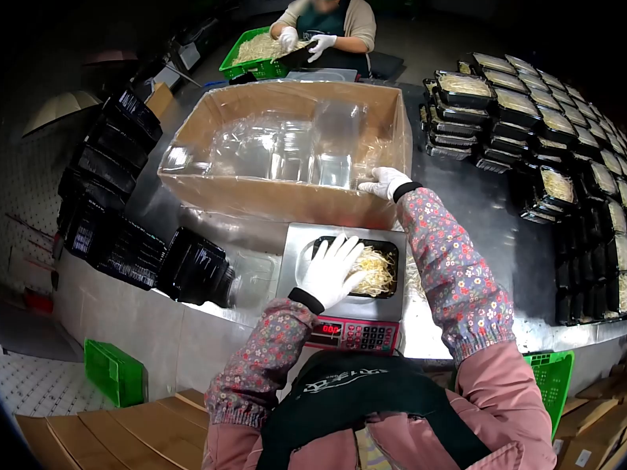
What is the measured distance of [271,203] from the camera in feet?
2.043

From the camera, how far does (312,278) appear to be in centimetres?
44.6

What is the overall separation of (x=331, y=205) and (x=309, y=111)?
48.6 cm

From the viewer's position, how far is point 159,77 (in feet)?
7.396

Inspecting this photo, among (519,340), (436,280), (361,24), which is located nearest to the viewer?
(436,280)

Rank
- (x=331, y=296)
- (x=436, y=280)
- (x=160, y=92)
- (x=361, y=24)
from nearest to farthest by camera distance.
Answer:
(x=436, y=280) → (x=331, y=296) → (x=361, y=24) → (x=160, y=92)

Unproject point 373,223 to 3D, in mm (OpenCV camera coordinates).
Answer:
(156, -31, 626)

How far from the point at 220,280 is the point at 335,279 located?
39.6cm

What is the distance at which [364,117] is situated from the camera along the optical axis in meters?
0.768

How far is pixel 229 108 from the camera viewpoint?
878 mm

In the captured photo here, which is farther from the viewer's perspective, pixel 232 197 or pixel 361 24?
pixel 361 24

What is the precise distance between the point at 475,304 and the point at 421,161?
0.695m

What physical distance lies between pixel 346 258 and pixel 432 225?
0.189 metres

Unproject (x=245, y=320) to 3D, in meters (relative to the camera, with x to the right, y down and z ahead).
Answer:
(-0.197, 0.243, 0.649)

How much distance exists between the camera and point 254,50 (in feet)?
4.181

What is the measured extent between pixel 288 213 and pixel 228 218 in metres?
0.262

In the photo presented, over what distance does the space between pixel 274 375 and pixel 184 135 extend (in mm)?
821

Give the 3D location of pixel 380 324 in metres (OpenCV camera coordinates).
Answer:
(0.154, 0.210, 0.530)

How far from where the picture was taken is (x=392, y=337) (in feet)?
1.738

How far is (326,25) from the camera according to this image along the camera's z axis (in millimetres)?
815

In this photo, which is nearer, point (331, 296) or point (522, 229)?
point (331, 296)

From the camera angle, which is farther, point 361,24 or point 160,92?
point 160,92

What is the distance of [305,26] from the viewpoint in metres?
0.870
